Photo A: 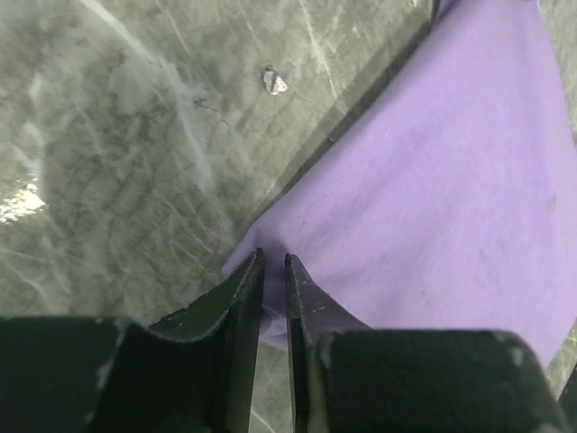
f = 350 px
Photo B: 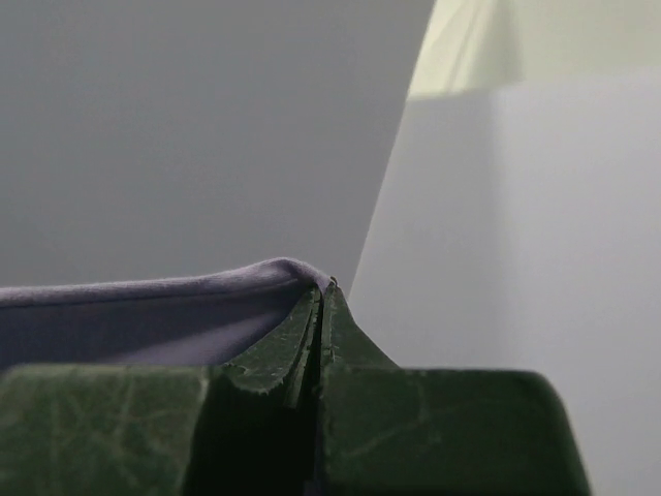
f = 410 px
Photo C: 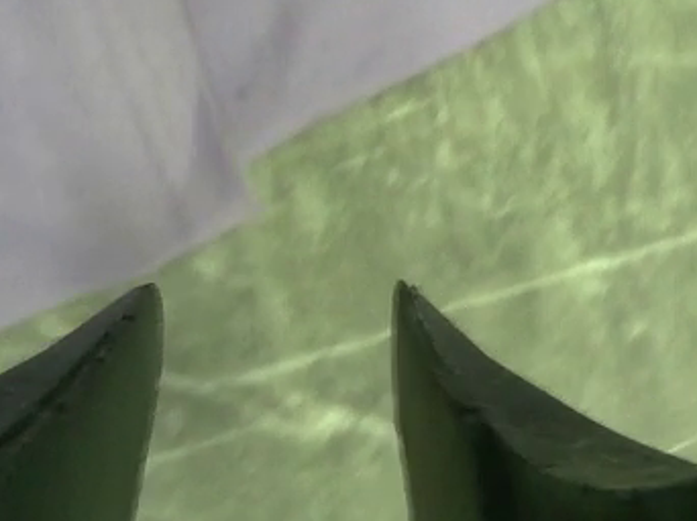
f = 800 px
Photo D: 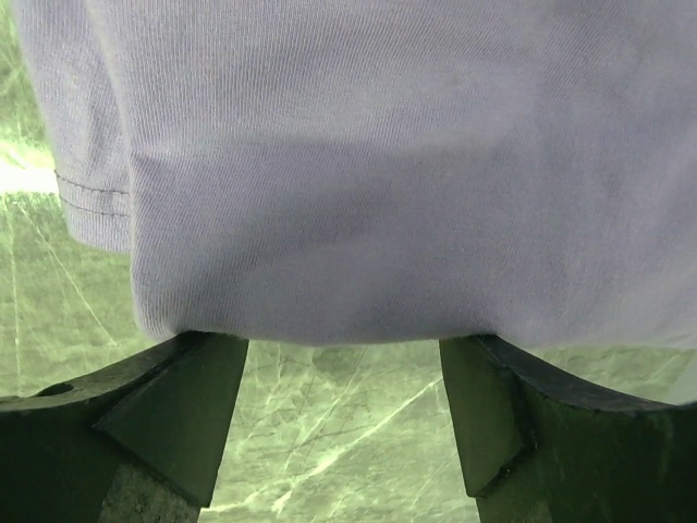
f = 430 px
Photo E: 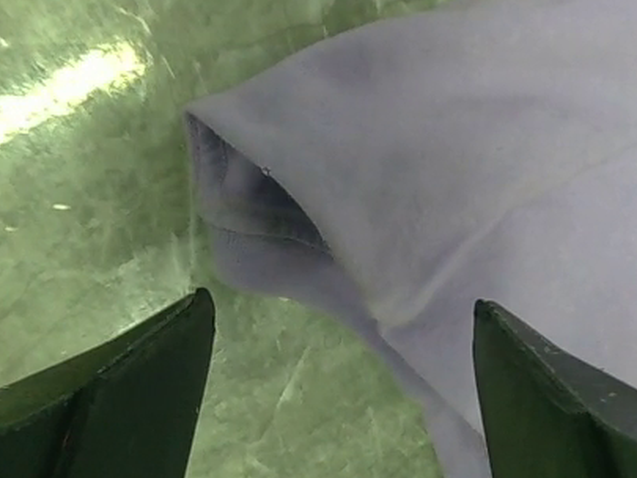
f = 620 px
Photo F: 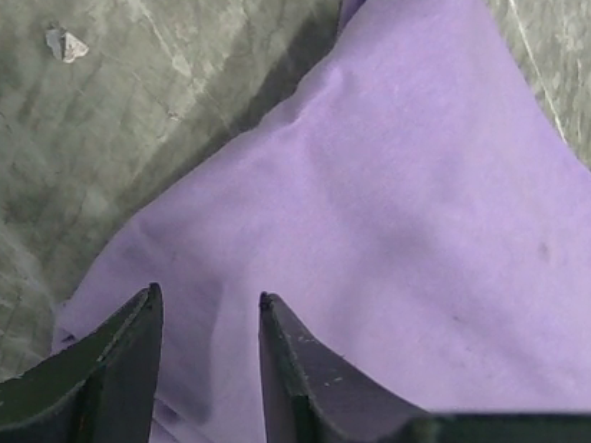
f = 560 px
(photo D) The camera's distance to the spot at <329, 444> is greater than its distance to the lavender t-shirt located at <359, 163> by eighty-eight millimetres.
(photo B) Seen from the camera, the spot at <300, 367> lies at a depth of eighty millimetres.
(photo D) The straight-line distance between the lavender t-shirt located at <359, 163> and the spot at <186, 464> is eighty-two millimetres.
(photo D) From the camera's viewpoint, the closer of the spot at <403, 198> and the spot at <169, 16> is the spot at <169, 16>.
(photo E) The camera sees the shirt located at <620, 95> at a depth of two hundred one millimetres.
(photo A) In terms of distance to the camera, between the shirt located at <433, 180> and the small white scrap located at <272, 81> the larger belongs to the shirt.
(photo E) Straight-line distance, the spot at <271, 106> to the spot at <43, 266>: eighty-one millimetres.
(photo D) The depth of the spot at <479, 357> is ninety-seven millimetres.
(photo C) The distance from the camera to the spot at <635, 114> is two hundred ninety-two millimetres.
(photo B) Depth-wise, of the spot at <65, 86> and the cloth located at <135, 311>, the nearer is the cloth located at <135, 311>.
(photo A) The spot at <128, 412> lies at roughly thirty-six millimetres from the camera.
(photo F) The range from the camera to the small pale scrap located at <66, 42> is one hundred fifty-nine millimetres.
